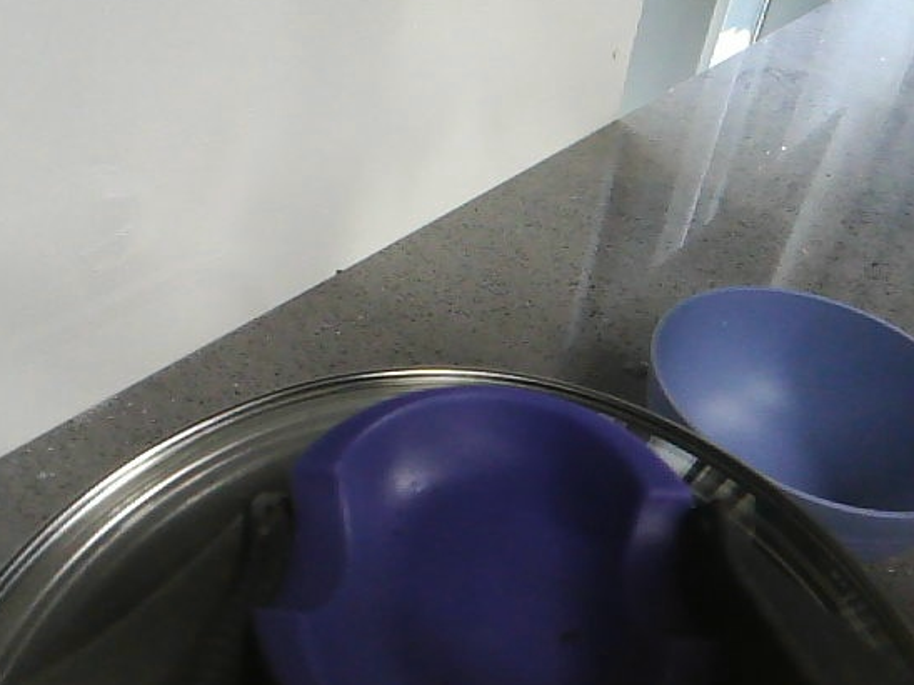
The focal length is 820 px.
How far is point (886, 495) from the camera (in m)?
0.386
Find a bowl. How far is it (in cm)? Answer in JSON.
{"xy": [479, 604], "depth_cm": 11.0}
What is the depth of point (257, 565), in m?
0.105
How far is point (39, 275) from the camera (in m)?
0.328
